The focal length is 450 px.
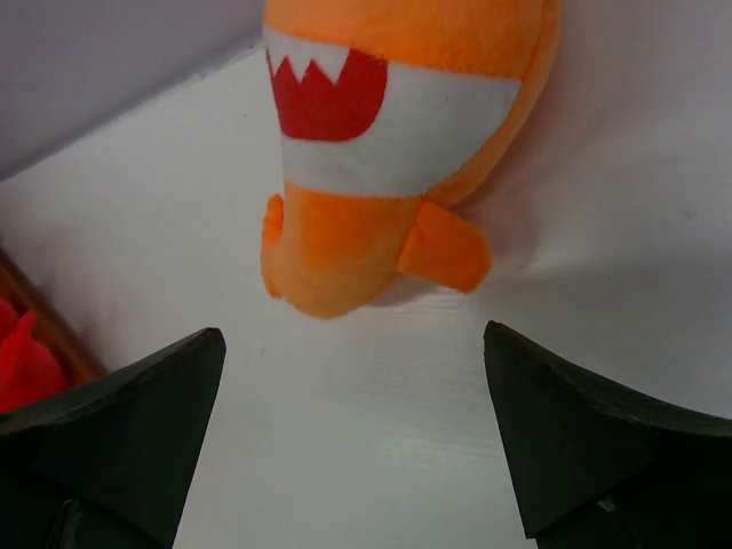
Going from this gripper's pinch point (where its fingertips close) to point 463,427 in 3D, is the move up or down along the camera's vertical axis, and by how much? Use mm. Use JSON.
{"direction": "down", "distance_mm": 57}

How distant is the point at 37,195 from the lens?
51.6 centimetres

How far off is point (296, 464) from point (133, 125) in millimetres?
320

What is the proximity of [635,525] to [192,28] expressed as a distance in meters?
0.348

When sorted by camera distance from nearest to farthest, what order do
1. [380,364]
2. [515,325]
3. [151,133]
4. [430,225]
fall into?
[430,225], [515,325], [380,364], [151,133]

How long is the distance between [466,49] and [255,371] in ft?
0.829

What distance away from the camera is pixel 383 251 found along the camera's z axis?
0.576ft

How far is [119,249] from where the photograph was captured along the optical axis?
1.367 ft

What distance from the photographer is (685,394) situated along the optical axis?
0.573 feet

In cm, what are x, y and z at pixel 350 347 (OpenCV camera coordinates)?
(-1.1, 4.1, 26.8)

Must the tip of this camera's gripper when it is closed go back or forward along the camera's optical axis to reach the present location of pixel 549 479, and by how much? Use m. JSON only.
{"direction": "back", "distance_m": 0.053}

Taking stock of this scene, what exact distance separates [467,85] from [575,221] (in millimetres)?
92

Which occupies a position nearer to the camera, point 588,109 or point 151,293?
point 588,109

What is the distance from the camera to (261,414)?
315mm

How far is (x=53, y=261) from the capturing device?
499 mm

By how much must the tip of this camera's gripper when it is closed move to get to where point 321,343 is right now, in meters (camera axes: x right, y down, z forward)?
(-0.023, 0.021, 0.131)

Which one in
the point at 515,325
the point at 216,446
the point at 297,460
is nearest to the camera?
the point at 515,325

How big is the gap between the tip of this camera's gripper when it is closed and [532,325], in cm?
9.9

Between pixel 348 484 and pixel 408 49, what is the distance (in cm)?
24.1

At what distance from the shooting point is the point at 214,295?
33.9cm

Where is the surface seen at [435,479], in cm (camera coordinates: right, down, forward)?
(3.6, 10.7, 23.9)

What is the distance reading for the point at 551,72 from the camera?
0.645 ft

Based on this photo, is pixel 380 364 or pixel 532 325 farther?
pixel 380 364

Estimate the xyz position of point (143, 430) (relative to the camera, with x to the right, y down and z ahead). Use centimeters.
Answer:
(-4.9, 3.3, 9.7)

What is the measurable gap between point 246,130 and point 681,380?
0.937ft

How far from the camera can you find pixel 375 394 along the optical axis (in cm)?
25.9

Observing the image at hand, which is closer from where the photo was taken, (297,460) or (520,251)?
(520,251)
